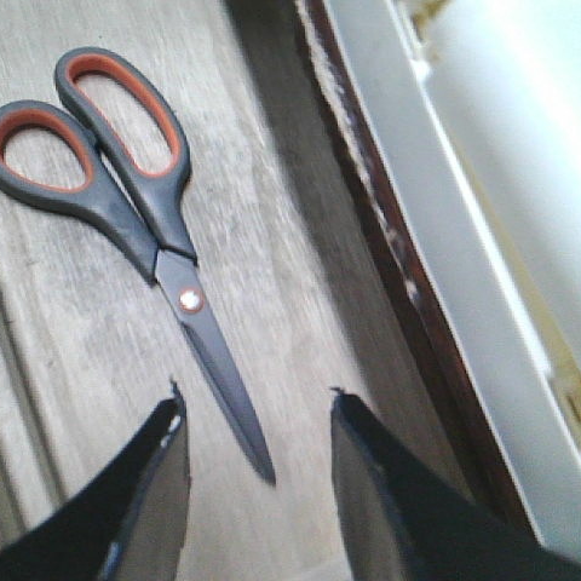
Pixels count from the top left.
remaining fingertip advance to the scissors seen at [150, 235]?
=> around 14.7 cm
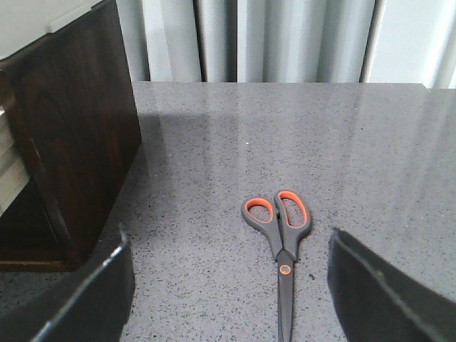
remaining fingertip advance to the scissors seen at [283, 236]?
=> around 21.8 cm
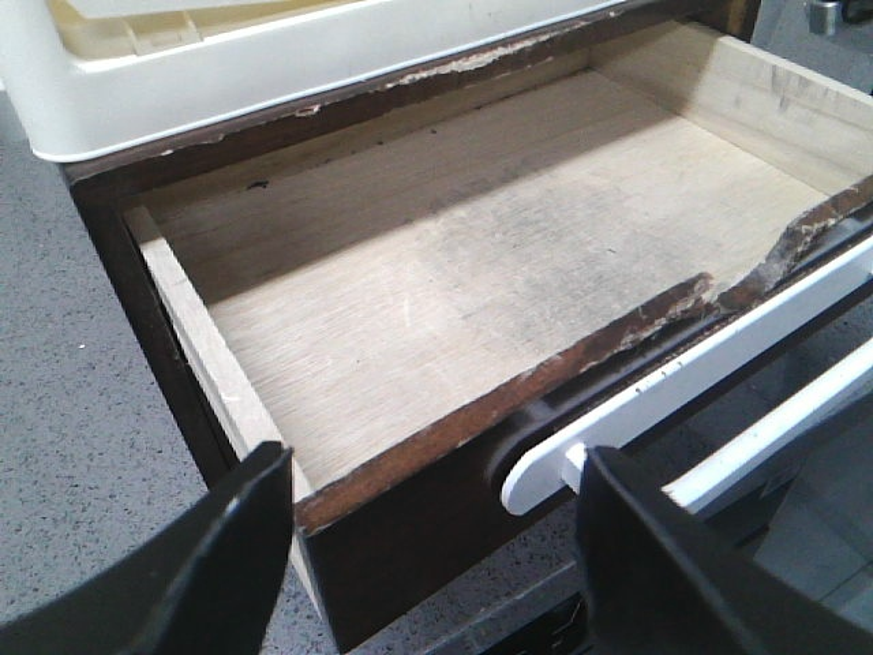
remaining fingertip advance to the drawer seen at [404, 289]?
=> around 19.2 cm
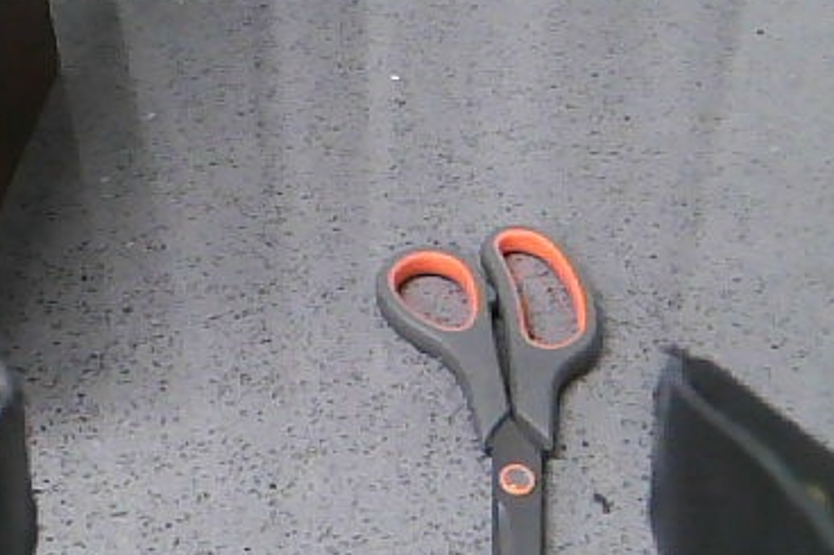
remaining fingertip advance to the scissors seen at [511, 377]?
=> around 21.7 cm
